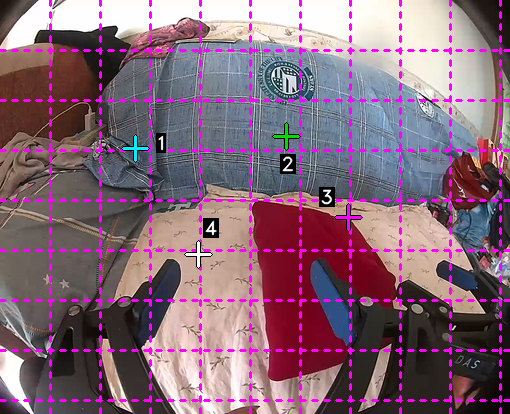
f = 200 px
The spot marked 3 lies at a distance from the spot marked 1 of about 566mm.
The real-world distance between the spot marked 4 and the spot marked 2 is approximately 351mm.
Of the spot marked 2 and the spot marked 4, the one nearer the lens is the spot marked 4.
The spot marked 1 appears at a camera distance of 439mm.
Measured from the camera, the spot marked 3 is 433mm away.
